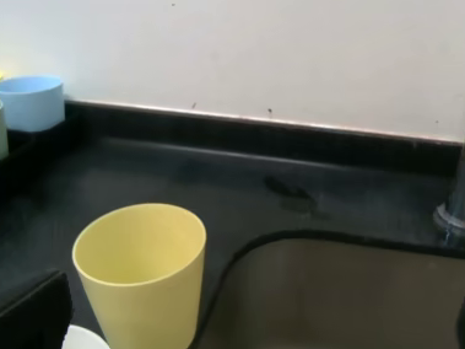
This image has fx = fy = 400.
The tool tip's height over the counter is 16.6 cm.
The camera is 24.0 cm above the counter.
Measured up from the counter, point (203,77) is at 9.2 cm.
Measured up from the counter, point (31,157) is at 2.5 cm.
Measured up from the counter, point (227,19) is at 16.3 cm.
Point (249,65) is 11.1 cm above the counter.
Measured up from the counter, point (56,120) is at 4.2 cm.
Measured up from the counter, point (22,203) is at 0.0 cm.
